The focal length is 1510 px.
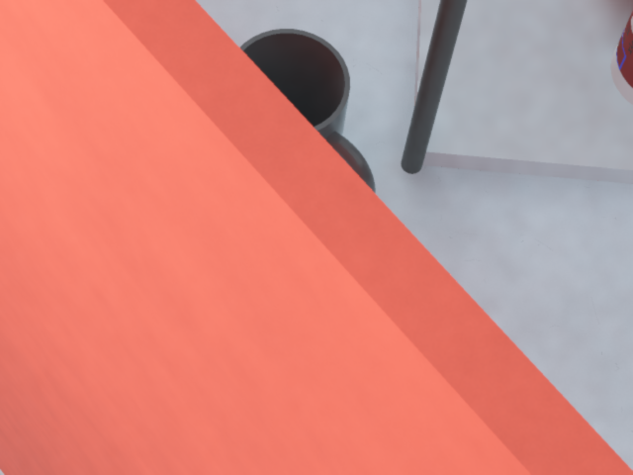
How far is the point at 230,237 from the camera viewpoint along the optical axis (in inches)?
17.57

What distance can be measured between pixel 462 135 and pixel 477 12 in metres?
0.09

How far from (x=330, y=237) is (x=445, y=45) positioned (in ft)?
1.44

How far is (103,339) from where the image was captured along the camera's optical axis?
0.72m

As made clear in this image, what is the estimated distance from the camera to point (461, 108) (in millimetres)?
944

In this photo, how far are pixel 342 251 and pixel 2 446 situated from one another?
48.88 inches

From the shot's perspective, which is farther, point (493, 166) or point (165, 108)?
point (493, 166)

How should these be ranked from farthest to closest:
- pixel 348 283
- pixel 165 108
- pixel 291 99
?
pixel 291 99 → pixel 165 108 → pixel 348 283

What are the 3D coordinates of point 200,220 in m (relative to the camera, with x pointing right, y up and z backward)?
(-0.036, 0.005, -0.462)

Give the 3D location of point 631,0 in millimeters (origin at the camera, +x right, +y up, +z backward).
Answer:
(207, 155, -987)

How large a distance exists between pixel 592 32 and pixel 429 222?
17.1cm

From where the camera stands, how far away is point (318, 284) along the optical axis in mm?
406

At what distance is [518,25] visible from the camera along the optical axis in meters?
0.97

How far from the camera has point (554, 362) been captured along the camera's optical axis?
89.6 cm

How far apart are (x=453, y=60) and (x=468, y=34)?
0.075 ft

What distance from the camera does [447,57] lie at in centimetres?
82.0

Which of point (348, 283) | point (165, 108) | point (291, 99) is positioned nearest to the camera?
point (348, 283)

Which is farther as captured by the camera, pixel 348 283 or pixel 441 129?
pixel 441 129

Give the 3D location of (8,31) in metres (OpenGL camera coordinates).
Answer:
(-0.105, 0.070, -0.514)

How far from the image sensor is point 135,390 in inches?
28.70

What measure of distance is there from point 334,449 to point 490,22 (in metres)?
0.53

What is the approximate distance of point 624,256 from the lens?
36.55 inches

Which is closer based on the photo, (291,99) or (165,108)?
(165,108)
